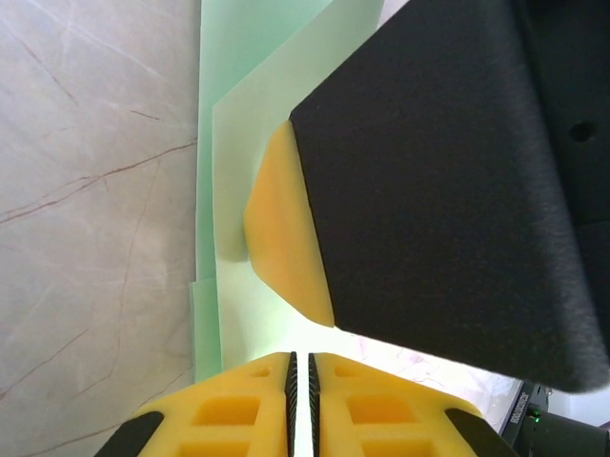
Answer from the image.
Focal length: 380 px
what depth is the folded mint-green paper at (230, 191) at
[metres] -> approx. 0.105m
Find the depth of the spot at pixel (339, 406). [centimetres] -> approx. 6.4cm
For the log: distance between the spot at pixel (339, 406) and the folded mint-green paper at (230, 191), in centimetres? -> approx. 6.3cm
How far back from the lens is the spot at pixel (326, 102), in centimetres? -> approx. 6.3cm
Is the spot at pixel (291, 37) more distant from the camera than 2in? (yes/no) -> yes
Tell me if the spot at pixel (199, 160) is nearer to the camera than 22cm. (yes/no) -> yes
